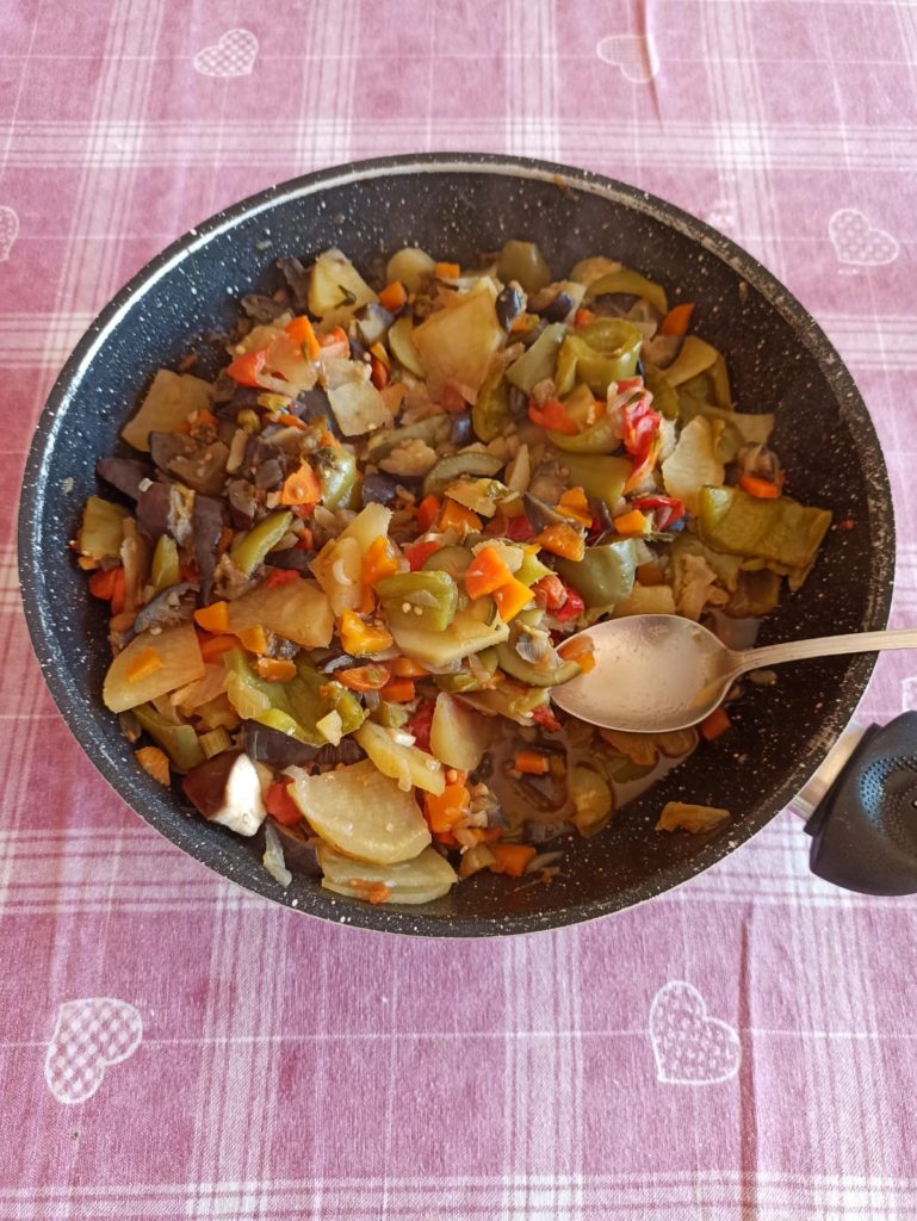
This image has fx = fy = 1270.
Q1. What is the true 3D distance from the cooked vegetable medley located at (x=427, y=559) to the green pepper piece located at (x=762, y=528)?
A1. 112 millimetres.

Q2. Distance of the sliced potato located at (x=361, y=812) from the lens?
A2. 384 millimetres.

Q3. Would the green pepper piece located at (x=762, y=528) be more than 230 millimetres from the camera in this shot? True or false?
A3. True.

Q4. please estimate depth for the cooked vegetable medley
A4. 398 millimetres.

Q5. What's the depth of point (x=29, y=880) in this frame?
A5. 400 millimetres.

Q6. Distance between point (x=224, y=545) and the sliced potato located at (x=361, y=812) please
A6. 97 millimetres.

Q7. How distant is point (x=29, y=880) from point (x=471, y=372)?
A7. 221 millimetres.

